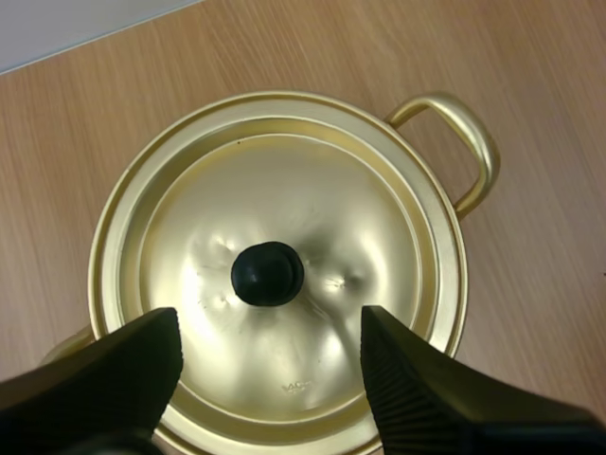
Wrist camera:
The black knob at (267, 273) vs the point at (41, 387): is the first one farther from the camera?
yes
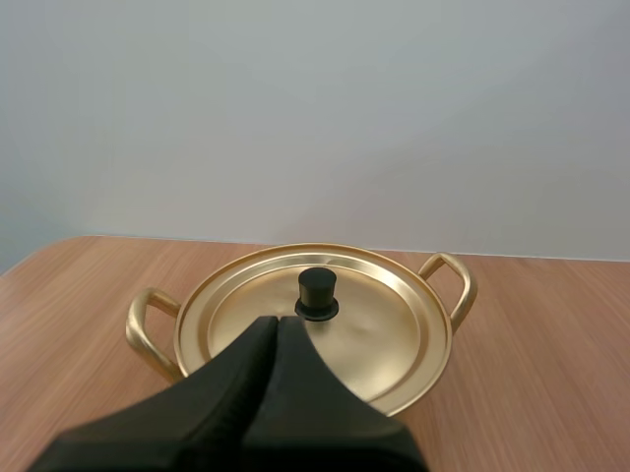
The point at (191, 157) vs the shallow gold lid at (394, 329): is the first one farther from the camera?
yes
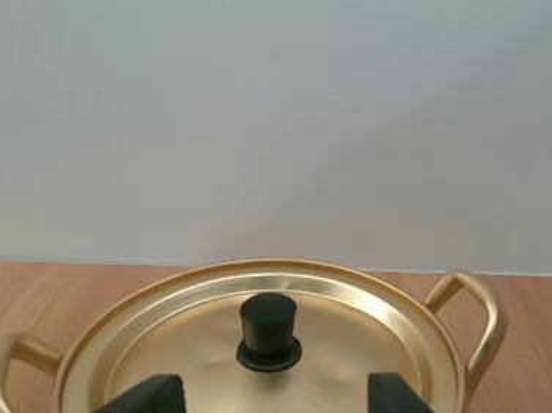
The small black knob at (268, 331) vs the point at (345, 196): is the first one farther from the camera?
no
